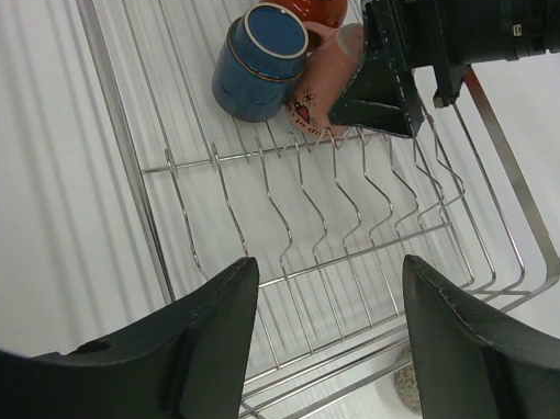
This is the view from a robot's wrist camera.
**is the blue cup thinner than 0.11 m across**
Yes.

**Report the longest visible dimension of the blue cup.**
0.095 m.

